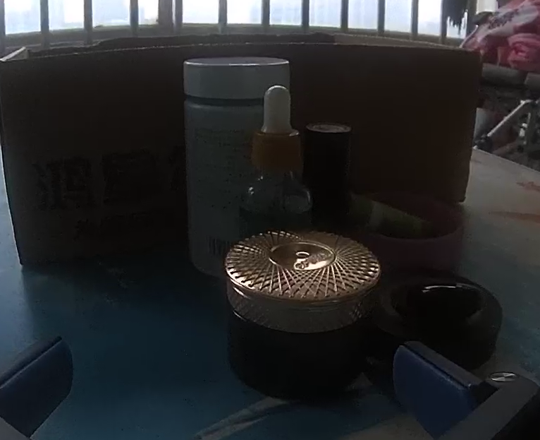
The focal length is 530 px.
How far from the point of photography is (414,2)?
1.713 m

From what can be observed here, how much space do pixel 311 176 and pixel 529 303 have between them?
5.25 inches

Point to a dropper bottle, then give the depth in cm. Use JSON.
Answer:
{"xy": [278, 164], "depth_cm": 22.9}

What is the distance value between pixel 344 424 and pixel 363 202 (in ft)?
0.464

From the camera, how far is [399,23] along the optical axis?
5.686 feet

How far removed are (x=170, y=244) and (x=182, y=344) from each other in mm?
79

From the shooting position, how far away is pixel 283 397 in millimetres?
186

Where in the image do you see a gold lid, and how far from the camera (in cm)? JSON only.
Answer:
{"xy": [302, 306], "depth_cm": 17.3}

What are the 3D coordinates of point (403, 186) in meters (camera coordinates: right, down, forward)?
(0.088, -0.022, 0.342)

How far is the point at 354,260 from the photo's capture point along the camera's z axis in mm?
196

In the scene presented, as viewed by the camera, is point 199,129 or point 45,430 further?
point 199,129

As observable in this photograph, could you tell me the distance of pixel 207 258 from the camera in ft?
0.871

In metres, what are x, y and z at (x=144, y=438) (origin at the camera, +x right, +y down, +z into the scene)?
(-0.041, 0.073, 0.164)

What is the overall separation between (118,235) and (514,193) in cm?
32.7

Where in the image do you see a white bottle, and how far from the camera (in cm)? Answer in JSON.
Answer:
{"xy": [232, 150], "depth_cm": 24.1}

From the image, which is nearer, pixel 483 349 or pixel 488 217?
pixel 483 349

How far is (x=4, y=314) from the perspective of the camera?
0.743 feet

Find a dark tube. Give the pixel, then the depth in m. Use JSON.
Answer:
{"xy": [328, 164], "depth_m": 0.262}

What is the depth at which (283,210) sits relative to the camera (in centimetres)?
23.0

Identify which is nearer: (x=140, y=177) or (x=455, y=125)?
(x=140, y=177)

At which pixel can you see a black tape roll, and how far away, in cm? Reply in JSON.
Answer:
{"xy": [440, 313], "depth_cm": 20.1}

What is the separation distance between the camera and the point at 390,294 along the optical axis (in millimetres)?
213
